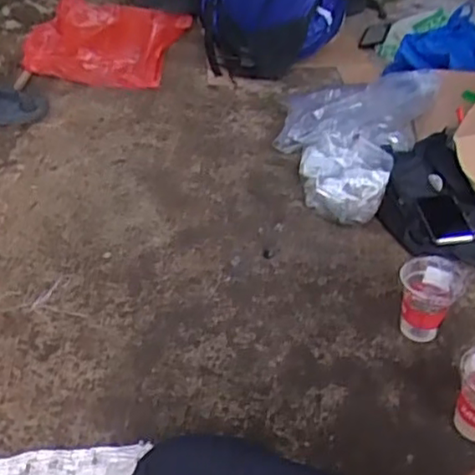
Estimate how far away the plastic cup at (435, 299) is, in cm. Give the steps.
Endpoints: (427, 255), (427, 342)
Real span ≈ 13.2 cm
Apparent span = 342 − 255 = 87 px
Focal length ≈ 650 px
Depth = focal length × real span ÷ apparent span = 650 × 13.2 ÷ 87 = 98.6 cm
